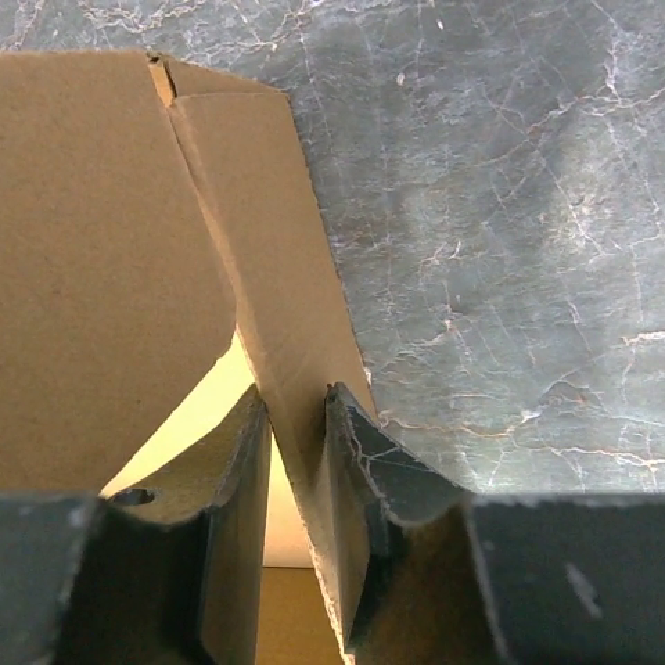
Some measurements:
The box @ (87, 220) sits on which side of the fingers, left or right?
Answer:
left
